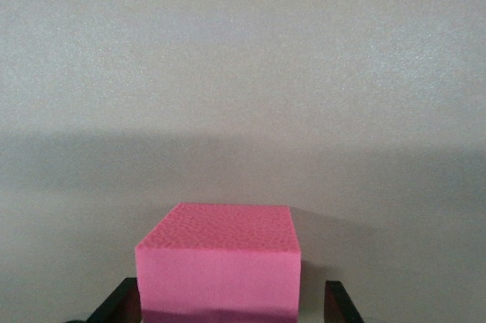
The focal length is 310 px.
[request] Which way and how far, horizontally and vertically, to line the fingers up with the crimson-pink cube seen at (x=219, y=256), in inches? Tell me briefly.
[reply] About 0.1 inches to the left and 1.5 inches up.
